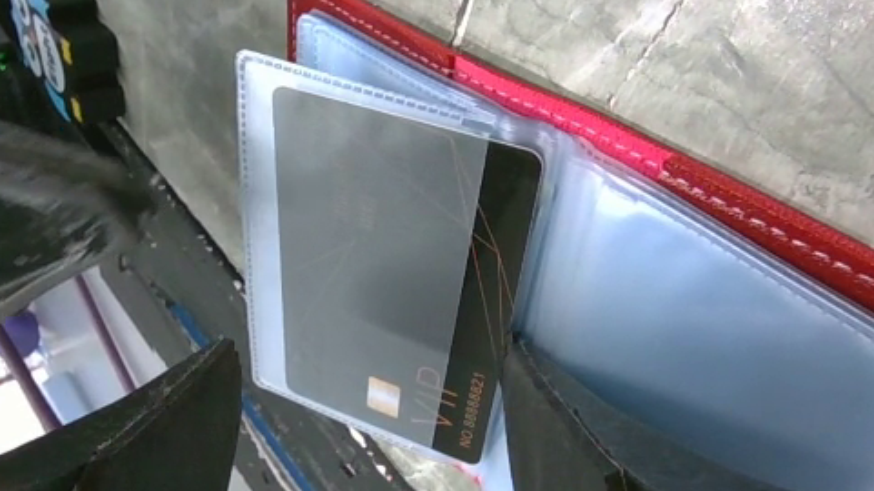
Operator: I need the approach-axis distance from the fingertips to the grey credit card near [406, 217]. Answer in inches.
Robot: Approximately 0.7 in
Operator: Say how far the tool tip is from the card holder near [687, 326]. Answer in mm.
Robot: Approximately 64 mm
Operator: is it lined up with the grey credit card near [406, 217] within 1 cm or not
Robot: No
